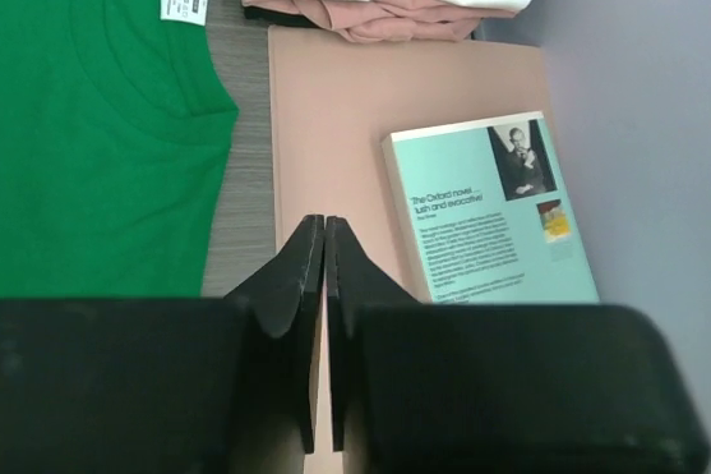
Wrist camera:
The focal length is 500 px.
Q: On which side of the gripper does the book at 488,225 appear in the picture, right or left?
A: Right
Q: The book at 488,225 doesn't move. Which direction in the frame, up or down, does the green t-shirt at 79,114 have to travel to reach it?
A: Down
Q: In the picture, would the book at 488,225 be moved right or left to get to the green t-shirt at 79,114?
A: Left
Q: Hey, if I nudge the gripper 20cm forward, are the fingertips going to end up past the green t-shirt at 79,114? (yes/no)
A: Yes
